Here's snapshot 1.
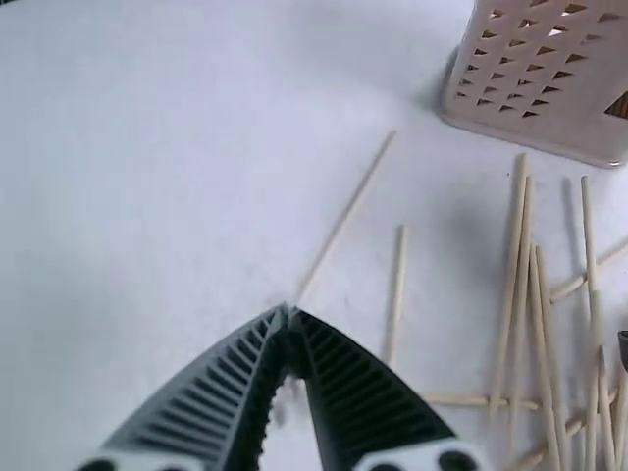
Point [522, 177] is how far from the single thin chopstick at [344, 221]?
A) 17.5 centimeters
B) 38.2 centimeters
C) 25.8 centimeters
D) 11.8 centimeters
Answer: D
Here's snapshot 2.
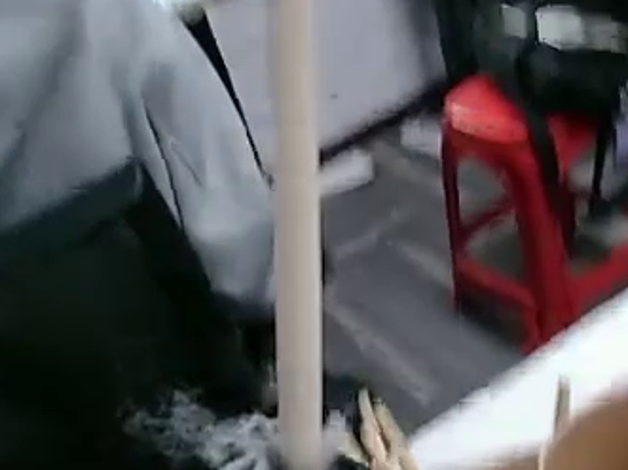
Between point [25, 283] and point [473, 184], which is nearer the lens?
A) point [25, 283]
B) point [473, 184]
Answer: A
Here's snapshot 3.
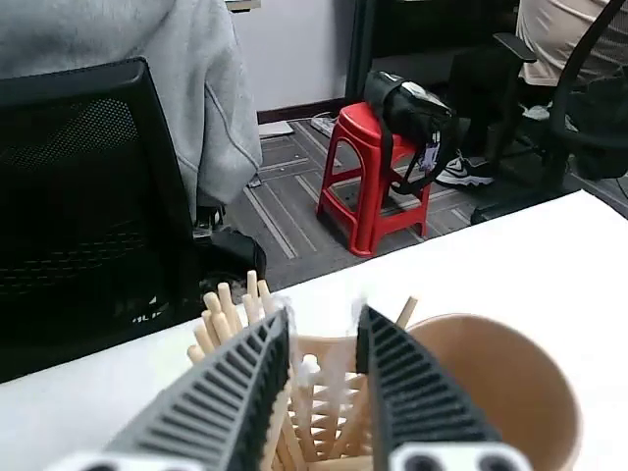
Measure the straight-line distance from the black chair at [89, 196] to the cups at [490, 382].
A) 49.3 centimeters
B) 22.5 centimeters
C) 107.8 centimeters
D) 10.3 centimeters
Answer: A
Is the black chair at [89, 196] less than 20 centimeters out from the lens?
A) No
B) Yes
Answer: A
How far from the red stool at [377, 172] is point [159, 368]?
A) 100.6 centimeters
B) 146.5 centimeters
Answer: A
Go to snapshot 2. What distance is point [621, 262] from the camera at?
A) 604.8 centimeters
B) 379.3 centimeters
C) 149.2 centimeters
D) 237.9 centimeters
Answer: C
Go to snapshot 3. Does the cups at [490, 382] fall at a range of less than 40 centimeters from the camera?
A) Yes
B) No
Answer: A
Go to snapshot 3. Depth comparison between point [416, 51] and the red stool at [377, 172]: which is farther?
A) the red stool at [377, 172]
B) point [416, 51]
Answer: B
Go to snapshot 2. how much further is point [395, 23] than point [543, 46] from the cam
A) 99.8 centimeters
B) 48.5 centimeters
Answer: A
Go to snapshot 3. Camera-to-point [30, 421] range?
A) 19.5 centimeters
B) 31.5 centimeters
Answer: B
